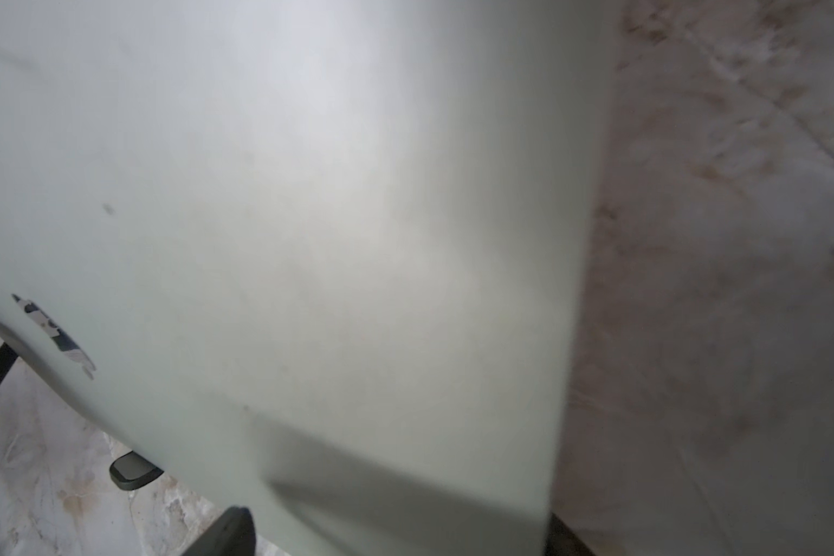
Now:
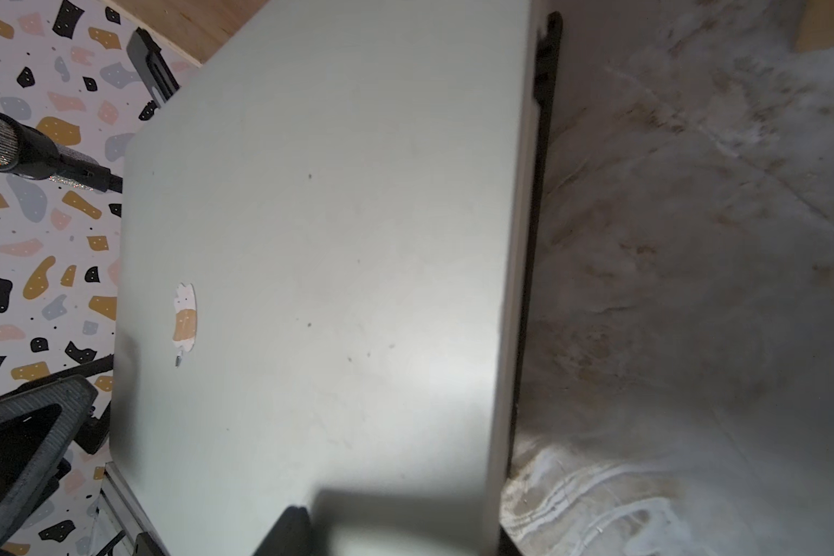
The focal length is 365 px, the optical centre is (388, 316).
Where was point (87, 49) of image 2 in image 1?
out of view
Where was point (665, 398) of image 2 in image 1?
[615, 427]
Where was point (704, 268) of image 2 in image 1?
[680, 244]
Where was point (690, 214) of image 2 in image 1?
[666, 164]
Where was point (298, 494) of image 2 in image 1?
moved
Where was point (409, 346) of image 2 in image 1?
moved
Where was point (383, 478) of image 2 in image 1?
moved
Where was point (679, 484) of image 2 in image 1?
[626, 550]
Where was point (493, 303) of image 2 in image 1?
moved
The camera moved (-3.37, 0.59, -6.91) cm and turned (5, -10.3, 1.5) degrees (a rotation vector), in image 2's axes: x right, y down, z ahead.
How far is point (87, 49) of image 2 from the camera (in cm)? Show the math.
Same point in image 1: out of view, so can't triangulate
Estimated depth ~ 57.3 cm
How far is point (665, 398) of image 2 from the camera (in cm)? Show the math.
Same point in image 1: (615, 427)
Lens distortion: small
With the camera's turn undone = (615, 427) rotated by (-5, 10.3, -1.5) degrees = (733, 475)
Parallax in y = 475 - 398 = 77 px
Pixels from centre = 475 - 316 = 159 px
Depth = (focal length * move down - pixels from centre * move ahead) / parallax = (365 * 0.59 - 159 * (-6.91)) / 77 = (215.35 - (-1098.69)) / 77 = 1314.04 / 77 = 17.1 cm
